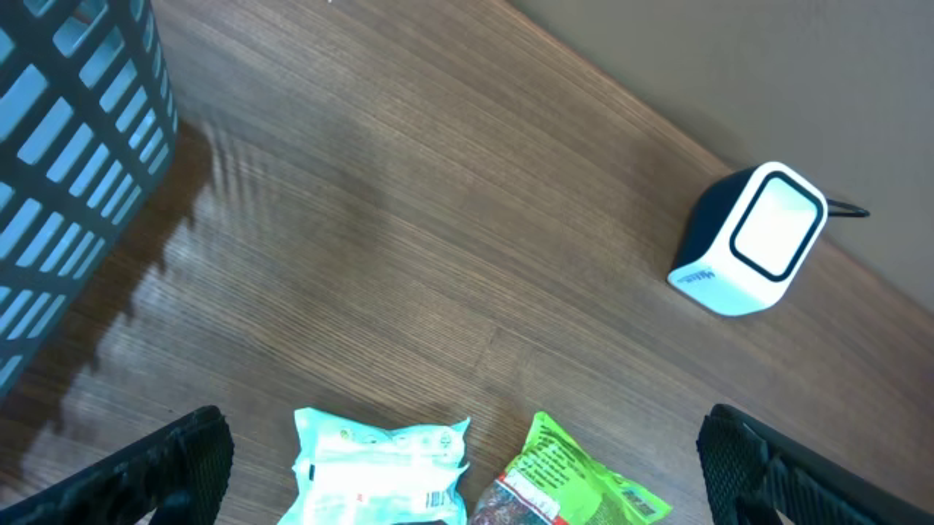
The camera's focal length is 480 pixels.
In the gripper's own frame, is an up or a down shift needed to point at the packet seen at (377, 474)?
Down

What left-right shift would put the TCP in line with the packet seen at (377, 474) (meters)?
0.060 meters to the left

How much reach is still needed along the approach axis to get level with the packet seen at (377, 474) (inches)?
Approx. 5.8 inches

